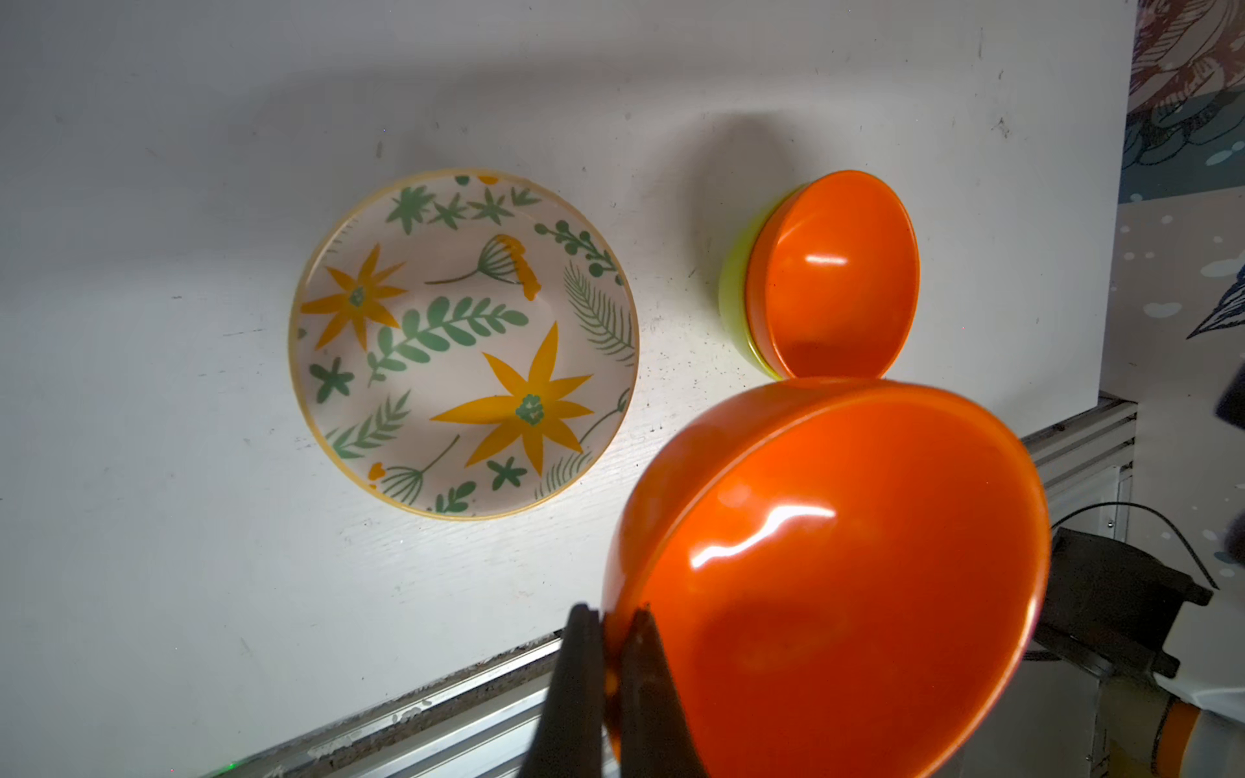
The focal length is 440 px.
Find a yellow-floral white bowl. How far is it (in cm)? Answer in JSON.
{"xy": [464, 333], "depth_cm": 20.0}
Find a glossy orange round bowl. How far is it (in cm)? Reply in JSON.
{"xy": [832, 549], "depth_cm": 13.6}
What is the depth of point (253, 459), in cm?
21.9
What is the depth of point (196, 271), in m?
0.20
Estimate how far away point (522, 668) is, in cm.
29.7
